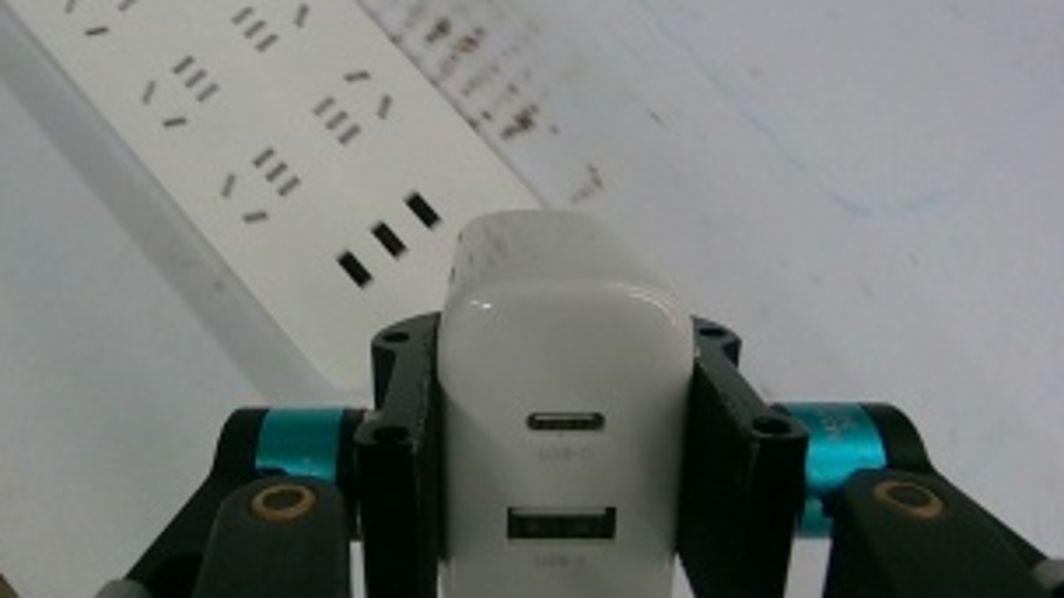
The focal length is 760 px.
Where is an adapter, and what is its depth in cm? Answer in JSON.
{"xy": [565, 326], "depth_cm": 8.6}
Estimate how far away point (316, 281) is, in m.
0.237
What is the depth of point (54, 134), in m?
0.276
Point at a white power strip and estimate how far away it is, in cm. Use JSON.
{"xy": [323, 166], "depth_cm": 24.1}
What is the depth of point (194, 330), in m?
0.266
